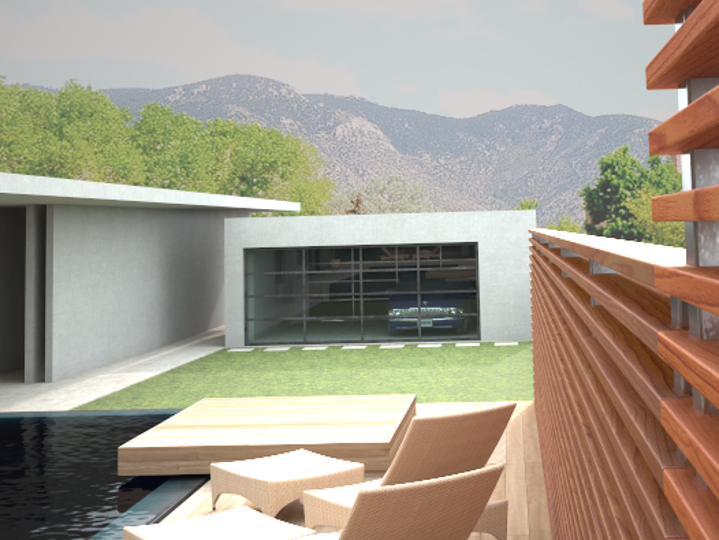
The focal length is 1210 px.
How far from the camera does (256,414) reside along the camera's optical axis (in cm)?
1064

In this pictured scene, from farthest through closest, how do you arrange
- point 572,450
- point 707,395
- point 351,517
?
point 351,517, point 572,450, point 707,395

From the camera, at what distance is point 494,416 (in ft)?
21.8

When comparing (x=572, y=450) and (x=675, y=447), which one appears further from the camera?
(x=572, y=450)

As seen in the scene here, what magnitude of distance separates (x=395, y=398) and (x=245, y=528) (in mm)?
4838

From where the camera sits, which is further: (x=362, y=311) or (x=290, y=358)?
(x=362, y=311)

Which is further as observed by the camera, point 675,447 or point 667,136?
point 675,447

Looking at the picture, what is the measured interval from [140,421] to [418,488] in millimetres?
7788

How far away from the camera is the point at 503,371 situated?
67.6ft

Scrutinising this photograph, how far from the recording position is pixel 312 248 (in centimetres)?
2673

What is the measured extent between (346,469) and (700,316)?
6.62 metres

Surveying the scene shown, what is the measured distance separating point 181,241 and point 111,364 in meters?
5.64

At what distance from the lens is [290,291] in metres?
26.8

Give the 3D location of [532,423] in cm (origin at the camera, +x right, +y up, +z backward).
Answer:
(157, -137, -1114)

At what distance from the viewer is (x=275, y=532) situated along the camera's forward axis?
21.0 ft

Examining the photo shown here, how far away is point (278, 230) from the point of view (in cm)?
2669

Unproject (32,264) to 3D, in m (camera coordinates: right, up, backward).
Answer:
(-5.52, 0.14, -21.15)

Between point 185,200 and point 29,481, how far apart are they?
14521 mm

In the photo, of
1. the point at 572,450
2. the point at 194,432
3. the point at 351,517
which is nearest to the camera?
the point at 572,450

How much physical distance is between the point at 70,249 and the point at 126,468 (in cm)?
1316

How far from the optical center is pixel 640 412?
6.59ft

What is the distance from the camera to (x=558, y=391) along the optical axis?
541 centimetres

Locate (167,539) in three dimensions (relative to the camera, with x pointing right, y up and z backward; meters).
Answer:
(-0.95, -1.32, -6.38)
